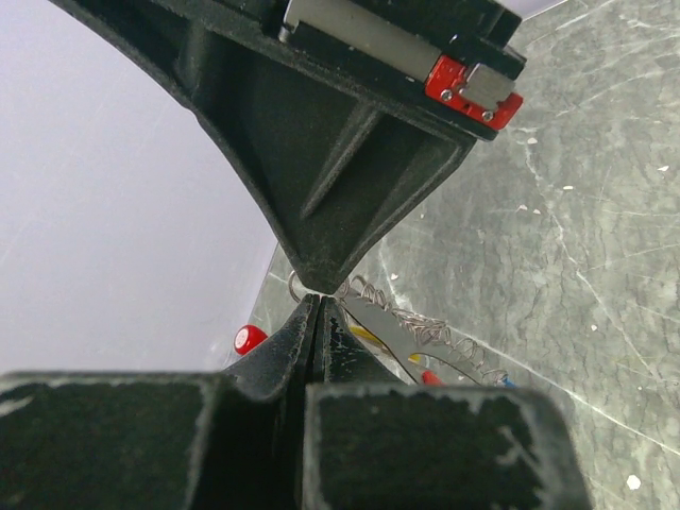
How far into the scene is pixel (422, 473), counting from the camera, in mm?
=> 31 mm
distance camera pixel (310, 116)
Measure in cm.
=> 10.5 cm
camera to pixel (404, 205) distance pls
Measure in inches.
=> 4.6 in
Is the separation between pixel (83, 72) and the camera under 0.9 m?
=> yes
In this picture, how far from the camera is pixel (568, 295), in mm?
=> 315 mm
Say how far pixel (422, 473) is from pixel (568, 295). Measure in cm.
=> 33.2 cm
